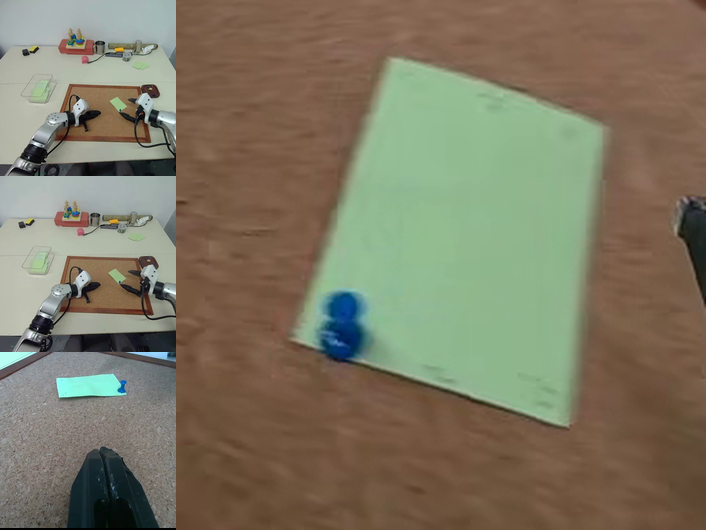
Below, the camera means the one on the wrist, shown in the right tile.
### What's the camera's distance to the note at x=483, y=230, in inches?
6.5

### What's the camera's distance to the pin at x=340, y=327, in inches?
5.6

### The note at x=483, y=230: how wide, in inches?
2.0

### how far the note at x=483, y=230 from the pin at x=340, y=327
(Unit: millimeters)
39

